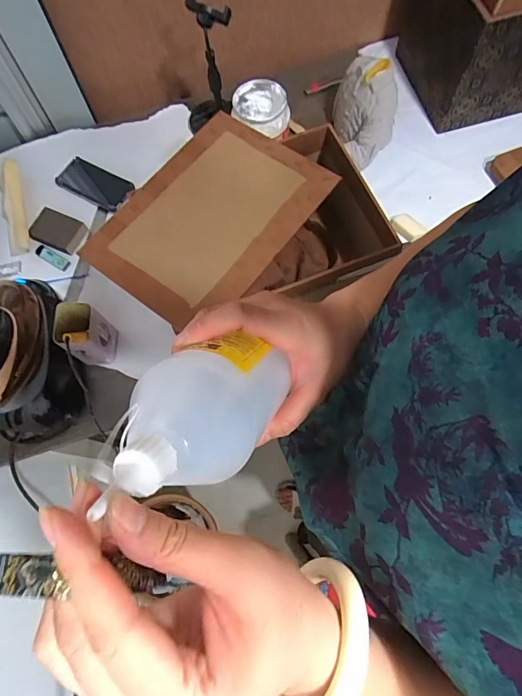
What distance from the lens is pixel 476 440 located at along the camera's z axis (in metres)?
0.19

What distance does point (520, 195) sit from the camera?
0.785 feet

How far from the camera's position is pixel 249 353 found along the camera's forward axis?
0.25 meters

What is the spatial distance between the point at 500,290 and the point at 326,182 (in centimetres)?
44.3

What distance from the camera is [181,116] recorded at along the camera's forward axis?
3.210 feet

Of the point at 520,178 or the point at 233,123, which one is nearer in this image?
the point at 520,178

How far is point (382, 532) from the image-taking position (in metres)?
0.22

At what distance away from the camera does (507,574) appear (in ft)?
0.55

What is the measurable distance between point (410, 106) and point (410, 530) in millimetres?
1028

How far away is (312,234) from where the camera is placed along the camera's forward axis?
30.86 inches

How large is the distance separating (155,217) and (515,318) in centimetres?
53.9

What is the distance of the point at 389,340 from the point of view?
10.58 inches

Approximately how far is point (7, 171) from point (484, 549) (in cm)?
102.2

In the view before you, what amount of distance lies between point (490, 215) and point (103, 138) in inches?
39.64

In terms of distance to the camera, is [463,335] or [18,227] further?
[18,227]

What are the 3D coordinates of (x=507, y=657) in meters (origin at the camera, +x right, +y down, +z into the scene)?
(0.101, 0.127, 0.167)

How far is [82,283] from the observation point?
812 mm

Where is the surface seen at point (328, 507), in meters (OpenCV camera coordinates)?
(0.047, 0.111, 0.283)

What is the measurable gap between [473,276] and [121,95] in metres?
1.12

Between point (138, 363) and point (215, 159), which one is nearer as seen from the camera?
point (215, 159)

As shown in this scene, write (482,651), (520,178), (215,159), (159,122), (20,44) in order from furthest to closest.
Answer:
(159,122) → (20,44) → (215,159) → (520,178) → (482,651)

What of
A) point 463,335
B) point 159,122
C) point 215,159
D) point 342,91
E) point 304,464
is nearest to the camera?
point 463,335

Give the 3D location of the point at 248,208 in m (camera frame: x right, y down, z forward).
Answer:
(-0.019, -0.221, 0.643)
